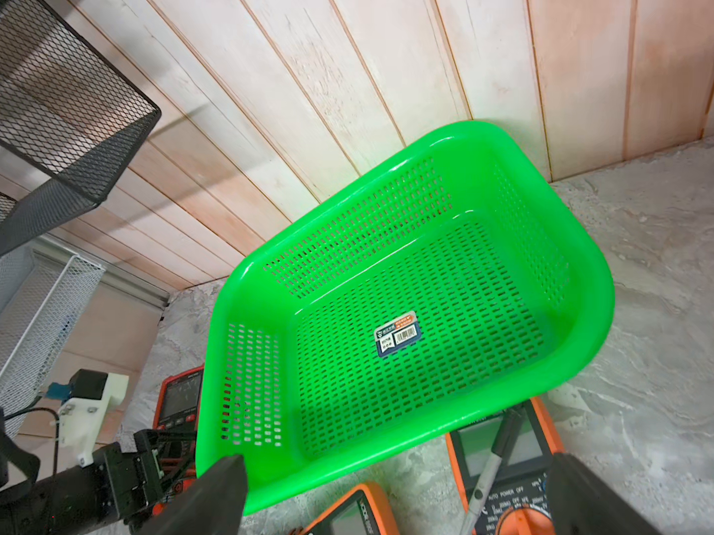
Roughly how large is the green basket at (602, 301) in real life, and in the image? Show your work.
Physical size ≈ 37.2 cm
Opposite edges: (196, 452), (569, 210)
Apparent size = √((569 − 196)² + (452 − 210)²) = 445 px
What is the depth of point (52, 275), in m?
0.56
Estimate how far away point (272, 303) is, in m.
0.44
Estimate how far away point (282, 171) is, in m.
0.44
